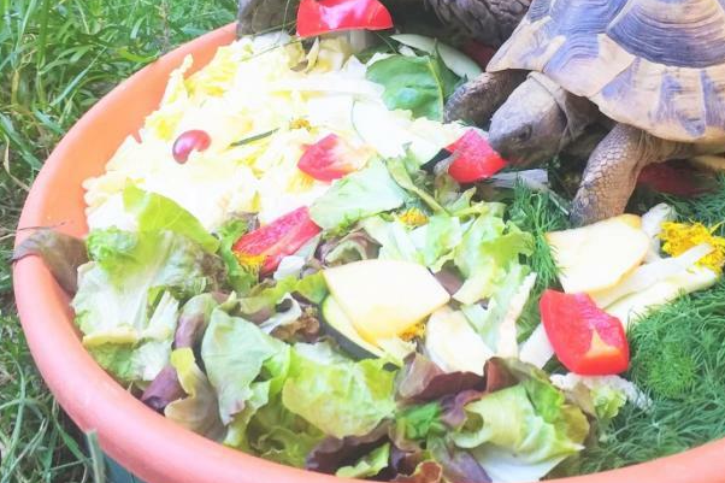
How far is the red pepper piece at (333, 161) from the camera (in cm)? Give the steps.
Opposite edges: (308, 177), (364, 148)
Real size: about 3.3 cm
Size in pixels = sqrt((364 - 308)^2 + (177 - 148)^2) = 63 px
Focal length: about 1060 px
Depth = focal length * real size / size in pixels = 1060 * 3.3 / 63 = 55.5 cm
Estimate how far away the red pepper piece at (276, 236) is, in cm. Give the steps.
Opposite edges: (240, 262), (312, 219)
Real size: about 4.1 cm
Size in pixels = sqrt((312 - 240)^2 + (262 - 219)^2) = 84 px
Depth = focal length * real size / size in pixels = 1060 * 4.1 / 84 = 51.7 cm
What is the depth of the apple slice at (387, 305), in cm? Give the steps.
Opposite edges: (330, 295), (449, 295)
Real size: about 5.1 cm
Size in pixels = 449 - 330 = 119 px
Depth = focal length * real size / size in pixels = 1060 * 5.1 / 119 = 45.4 cm
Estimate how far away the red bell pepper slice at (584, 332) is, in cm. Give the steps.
Opposite edges: (545, 331), (625, 332)
Real size: about 3.3 cm
Size in pixels = sqrt((625 - 545)^2 + (332 - 331)^2) = 80 px
Depth = focal length * real size / size in pixels = 1060 * 3.3 / 80 = 43.7 cm
